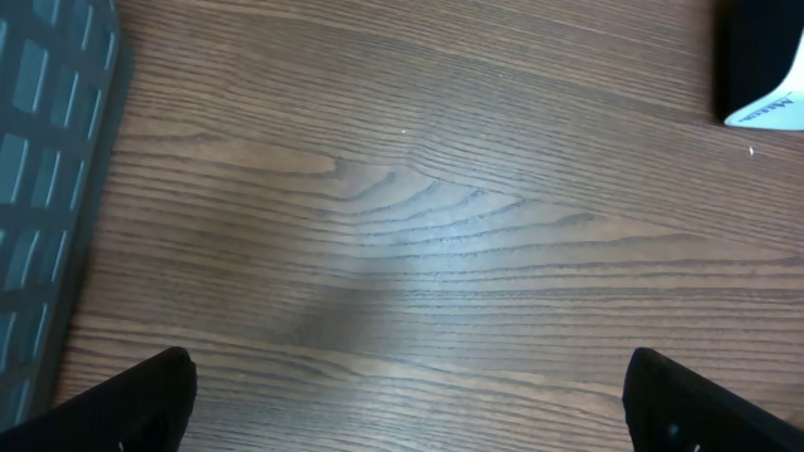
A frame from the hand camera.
**Question:** Vertically, in the tool's frame, how far is it from the tool tip's line to the white barcode scanner? (Unit: centimeters) Leave out the unit. Positive means down.
**Answer:** -3.0

**Question:** right of the claw: the white barcode scanner?
**Answer:** Yes

**Question:** Would a 10 centimetres advance of the TCP along its approach vector fall short of the white barcode scanner?
**Answer:** Yes

